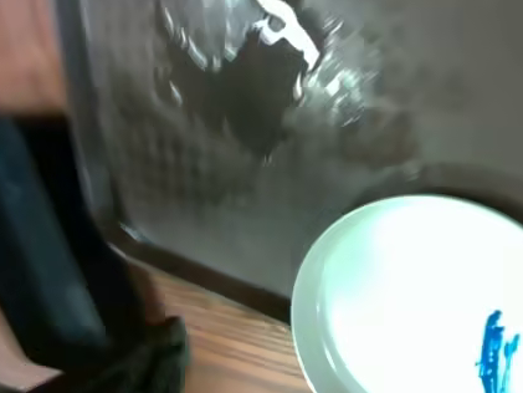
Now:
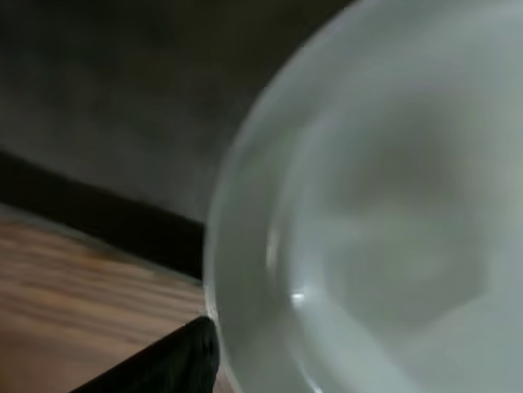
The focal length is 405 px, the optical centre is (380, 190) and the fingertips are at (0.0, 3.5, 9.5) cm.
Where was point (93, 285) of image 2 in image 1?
[242, 332]
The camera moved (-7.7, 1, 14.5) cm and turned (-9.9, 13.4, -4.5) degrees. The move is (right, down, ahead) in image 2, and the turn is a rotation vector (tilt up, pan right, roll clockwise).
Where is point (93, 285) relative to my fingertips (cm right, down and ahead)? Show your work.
Match in image 1: (242, 332)
Lens distortion: small
Without the rotation = (242, 332) rotated by (9.9, -13.4, 4.5) degrees = (125, 253)
Parallax in x = 125 - 93 = 32 px
Pixels from centre = 125 - 380 = -255 px
Depth = (focal length · move right - pixels from centre · move ahead) / parallax = (405 · (-7.7) - (-255) · 14.5) / 32 = (-3118.5 - (-3697.5)) / 32 = 579 / 32 = 18.1 cm
Right of the camera ≈ -13.0 cm
Down from the camera ≈ 4.3 cm
From the fingertips = (right, down, depth) - fingertips = (-13.0, 4.3, 18.1) - (0.0, 3.5, 9.5) = (-13.0, 0.8, 8.6) cm
Between the fingers? no
